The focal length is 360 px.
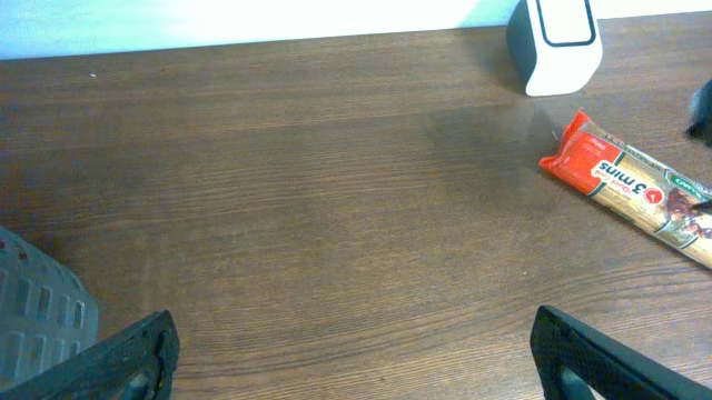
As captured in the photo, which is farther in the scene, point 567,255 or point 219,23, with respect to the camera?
point 219,23

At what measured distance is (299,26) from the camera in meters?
0.494

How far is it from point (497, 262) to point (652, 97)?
0.363 metres

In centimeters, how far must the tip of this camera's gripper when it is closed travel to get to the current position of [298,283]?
27.7

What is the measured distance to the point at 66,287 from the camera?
290mm

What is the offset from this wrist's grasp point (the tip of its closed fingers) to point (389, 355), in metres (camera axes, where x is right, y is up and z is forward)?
(0.031, -0.111, 0.244)

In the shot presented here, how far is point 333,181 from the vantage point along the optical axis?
41.4 cm

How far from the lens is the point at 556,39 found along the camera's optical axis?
1.451 feet

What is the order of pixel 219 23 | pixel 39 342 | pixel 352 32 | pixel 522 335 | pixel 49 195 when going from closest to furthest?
pixel 39 342 → pixel 522 335 → pixel 49 195 → pixel 219 23 → pixel 352 32

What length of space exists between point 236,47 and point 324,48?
0.120 meters

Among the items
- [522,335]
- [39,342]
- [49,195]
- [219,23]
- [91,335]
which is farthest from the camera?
[219,23]

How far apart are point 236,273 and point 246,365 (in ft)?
0.283

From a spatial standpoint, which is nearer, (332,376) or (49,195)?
(332,376)

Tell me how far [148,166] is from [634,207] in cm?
54.6

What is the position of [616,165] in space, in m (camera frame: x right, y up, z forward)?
(0.295, 0.041, 0.407)

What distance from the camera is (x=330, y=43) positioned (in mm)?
506

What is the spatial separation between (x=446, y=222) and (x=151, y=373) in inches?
13.77

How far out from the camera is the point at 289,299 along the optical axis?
0.355 m

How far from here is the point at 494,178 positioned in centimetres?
43.0

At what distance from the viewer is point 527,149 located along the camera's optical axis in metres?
0.452

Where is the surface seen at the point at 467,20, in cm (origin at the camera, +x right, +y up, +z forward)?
(16.2, 26.6, 52.9)

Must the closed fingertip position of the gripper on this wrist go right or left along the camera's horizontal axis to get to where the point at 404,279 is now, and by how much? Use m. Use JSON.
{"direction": "right", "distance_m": 0.049}

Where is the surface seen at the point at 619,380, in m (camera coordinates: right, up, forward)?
(0.047, -0.033, 0.065)

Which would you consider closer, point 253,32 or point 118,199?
point 118,199

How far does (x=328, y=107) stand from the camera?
45.8cm

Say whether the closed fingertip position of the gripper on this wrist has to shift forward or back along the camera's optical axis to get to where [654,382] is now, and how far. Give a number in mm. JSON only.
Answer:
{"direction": "back", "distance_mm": 34}

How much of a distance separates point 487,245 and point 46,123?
52.8cm
